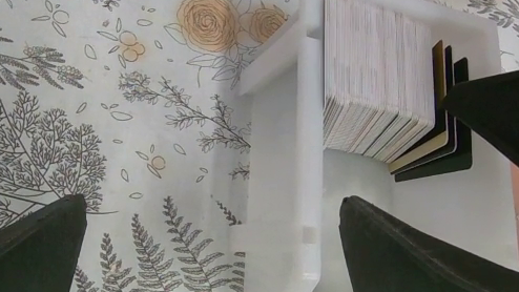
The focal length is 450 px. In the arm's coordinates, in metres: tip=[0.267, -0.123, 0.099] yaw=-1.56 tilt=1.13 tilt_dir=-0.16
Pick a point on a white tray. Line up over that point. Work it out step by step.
White tray: at (455, 206)
Spot straight below the gripper: (154, 223)
Error right in the picture ≈ 0.168 m
Error up in the picture ≈ 0.011 m
Picture right, in the arm's axes = (cos(yaw), sin(yaw)) = (cos(-1.56), sin(-1.56)) = (0.011, -1.000)
Picture up, in the arm's axes = (-sin(yaw), cos(yaw)) = (1.000, 0.011)
Move = error right × picture right + error up × picture up = 0.168 × (0.011, -1.000) + 0.011 × (1.000, 0.011) = (0.013, -0.168) m
Goal = tip + move = (0.267, -0.123) + (0.013, -0.168) = (0.280, -0.291) m
Length of the move = √(0.013² + (-0.168)²) = 0.169 m
Lined up already (within 0.02 m)? 0.169 ≥ 0.02, so no
